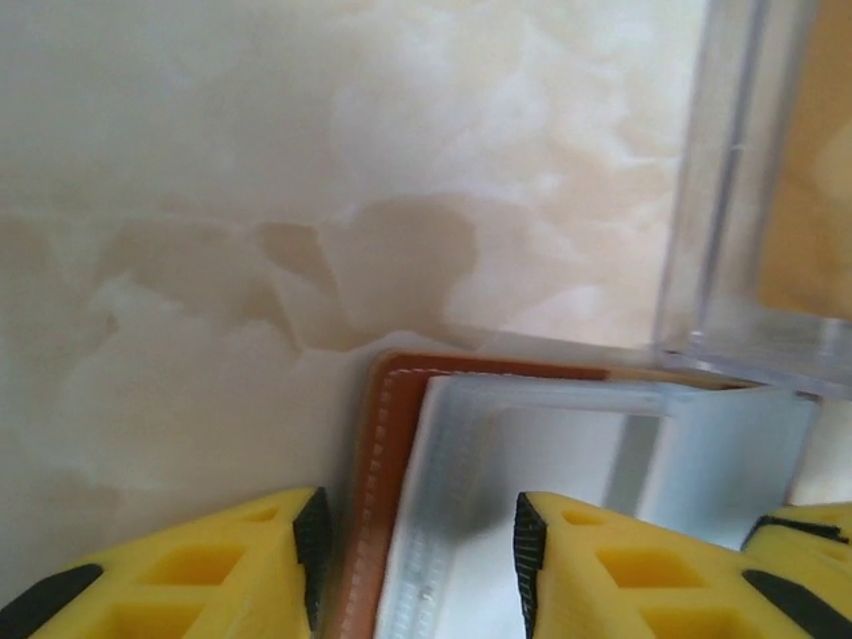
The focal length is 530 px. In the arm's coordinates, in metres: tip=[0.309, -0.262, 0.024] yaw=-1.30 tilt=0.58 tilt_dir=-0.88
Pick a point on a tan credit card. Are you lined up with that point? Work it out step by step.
Tan credit card: at (812, 173)
Going straight down, the gripper lands at: (414, 507)
Gap right in the picture ≈ 0.101 m
Gap up in the picture ≈ 0.062 m
Picture right, in the arm's axes = (cos(yaw), sin(yaw)) = (cos(-1.30), sin(-1.30)) = (0.267, -0.964)
Picture up, in the arm's axes = (-sin(yaw), cos(yaw)) = (0.964, 0.267)
Move = gap right × picture right + gap up × picture up = 0.101 × (0.267, -0.964) + 0.062 × (0.964, 0.267) = (0.087, -0.081) m
Goal = tip + move = (0.309, -0.262) + (0.087, -0.081) = (0.396, -0.343) m
Distance to move = √(0.087² + (-0.081)²) = 0.119 m
Lined up (within 0.02 m)? 0.119 ≥ 0.02, so no
